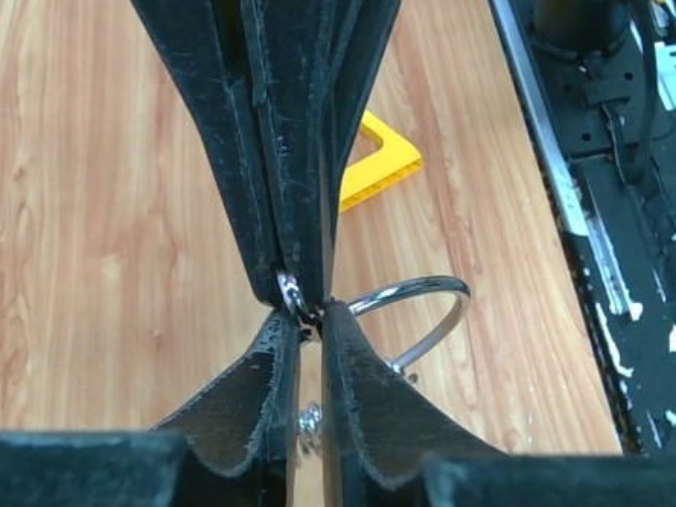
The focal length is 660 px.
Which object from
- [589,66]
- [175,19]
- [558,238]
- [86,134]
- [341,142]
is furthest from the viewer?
[86,134]

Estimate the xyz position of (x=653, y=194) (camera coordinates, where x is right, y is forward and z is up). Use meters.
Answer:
(0.197, 0.415, 0.037)

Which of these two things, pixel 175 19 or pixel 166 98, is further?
pixel 166 98

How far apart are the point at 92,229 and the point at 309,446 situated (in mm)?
219

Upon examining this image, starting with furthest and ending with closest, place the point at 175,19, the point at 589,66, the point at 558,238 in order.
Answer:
the point at 589,66 > the point at 558,238 > the point at 175,19

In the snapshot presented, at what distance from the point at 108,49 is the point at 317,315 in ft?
1.53

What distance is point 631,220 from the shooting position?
413 mm

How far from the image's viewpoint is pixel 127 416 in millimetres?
403

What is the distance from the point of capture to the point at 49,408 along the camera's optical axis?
412 millimetres

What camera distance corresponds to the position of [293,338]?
11.8 cm

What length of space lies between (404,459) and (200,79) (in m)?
0.07

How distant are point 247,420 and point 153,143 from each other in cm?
43.0

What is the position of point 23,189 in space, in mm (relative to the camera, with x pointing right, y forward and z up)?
(-234, 479, 47)

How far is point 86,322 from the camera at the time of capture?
0.43 metres

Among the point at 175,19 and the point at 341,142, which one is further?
the point at 341,142

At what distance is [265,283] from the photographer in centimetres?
12.6

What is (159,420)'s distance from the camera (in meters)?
0.40

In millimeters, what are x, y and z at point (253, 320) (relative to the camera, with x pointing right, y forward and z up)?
(-54, 418, -42)

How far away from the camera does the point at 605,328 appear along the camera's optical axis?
0.39 meters

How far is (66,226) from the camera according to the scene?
18.20 inches

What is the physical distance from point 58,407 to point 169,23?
1.207 ft

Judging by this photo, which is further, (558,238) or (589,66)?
(589,66)

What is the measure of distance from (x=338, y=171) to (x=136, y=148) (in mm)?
386
